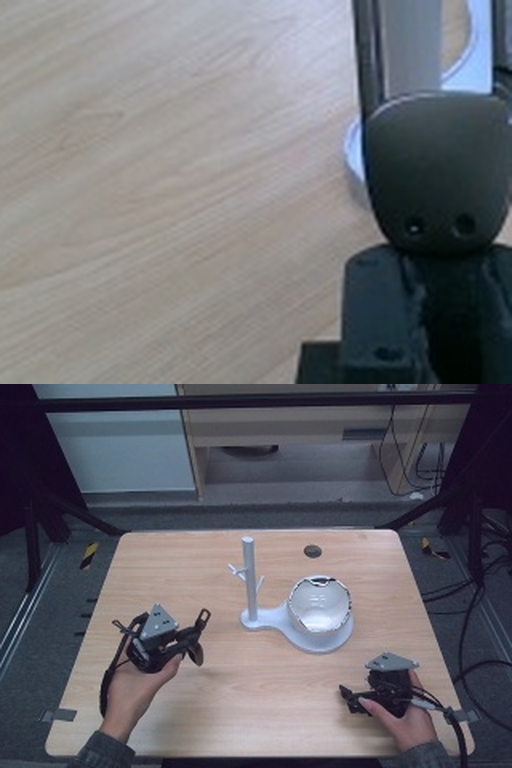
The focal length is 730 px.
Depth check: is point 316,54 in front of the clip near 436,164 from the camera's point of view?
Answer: no
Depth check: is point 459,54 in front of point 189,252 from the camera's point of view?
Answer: no
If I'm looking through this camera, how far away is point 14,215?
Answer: approx. 318 mm
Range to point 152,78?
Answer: approx. 362 mm
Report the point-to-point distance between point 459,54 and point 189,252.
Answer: approx. 155 mm
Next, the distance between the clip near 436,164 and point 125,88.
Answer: approx. 273 mm
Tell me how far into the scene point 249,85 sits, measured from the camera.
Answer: approx. 346 mm
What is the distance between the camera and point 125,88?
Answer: approx. 360 mm
